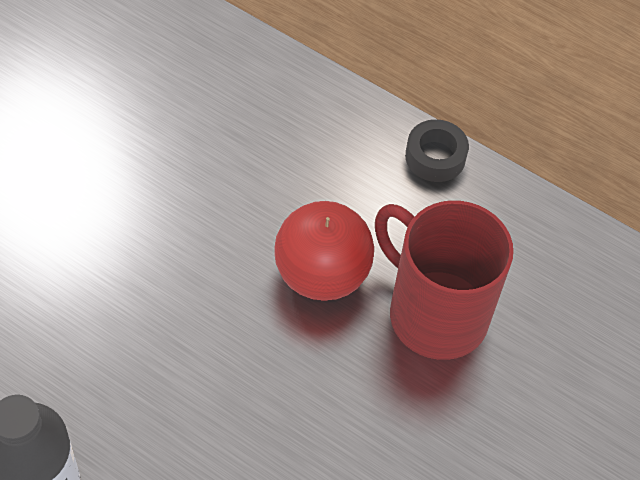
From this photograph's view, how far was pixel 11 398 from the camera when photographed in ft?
2.64

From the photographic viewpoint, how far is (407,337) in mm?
979

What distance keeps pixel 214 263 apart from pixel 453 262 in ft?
0.63

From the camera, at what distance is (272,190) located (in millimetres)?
1061

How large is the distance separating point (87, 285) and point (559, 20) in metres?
1.56

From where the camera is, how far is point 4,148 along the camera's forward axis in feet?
3.51

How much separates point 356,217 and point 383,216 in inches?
0.89

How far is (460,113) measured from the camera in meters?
2.23

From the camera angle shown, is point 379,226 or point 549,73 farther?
point 549,73

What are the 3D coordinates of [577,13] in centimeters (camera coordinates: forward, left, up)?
(237.4, -48.4, 42.5)

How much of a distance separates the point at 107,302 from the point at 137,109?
0.19m

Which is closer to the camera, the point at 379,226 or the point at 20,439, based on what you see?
the point at 20,439

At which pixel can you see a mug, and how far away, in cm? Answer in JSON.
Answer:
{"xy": [451, 261], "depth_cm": 100.6}

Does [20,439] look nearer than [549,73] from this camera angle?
Yes

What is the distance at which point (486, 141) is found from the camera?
220.3 cm

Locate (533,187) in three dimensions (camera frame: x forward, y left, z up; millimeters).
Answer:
(1077, -182, 45)

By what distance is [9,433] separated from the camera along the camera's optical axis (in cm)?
79.3

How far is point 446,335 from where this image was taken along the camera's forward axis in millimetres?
951
